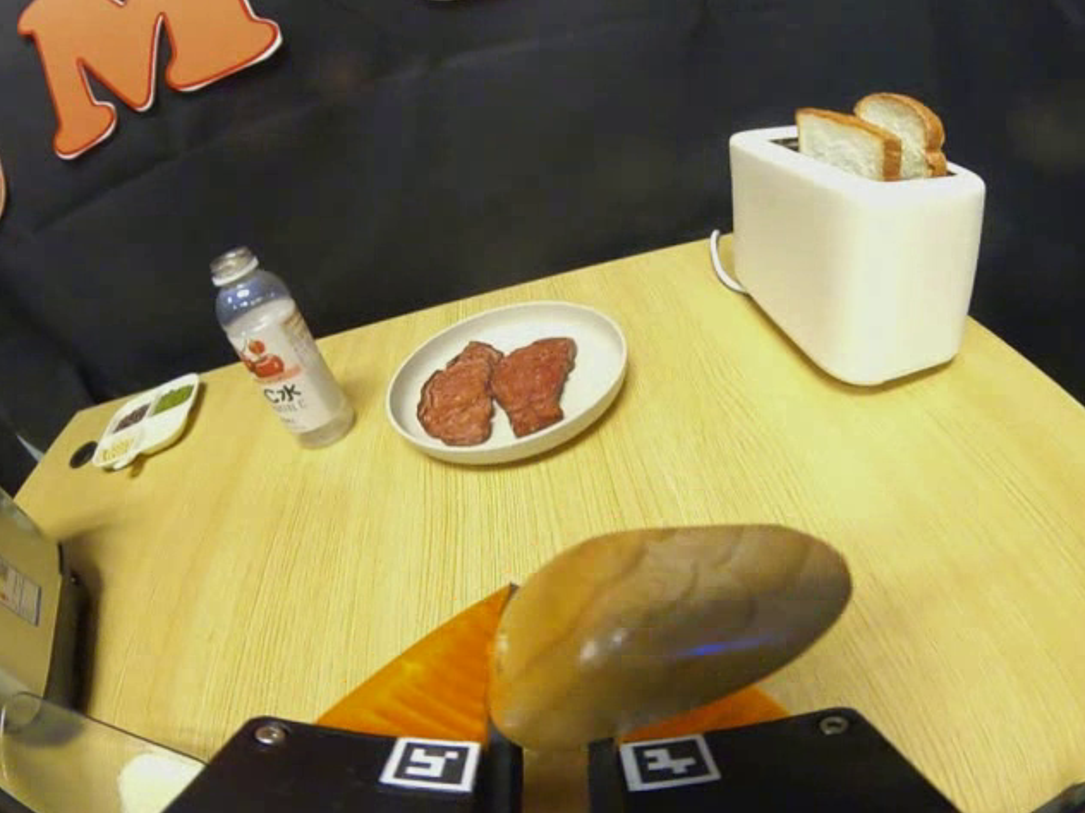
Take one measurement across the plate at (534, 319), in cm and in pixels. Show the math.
Actual size ≈ 19.8 cm
Edges: (388, 417), (624, 350)
Size in pixels = √((624 - 388)² + (417 - 350)²) = 245 px
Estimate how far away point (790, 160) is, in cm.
31.5
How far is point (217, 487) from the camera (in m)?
0.424
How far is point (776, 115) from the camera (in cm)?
54.6
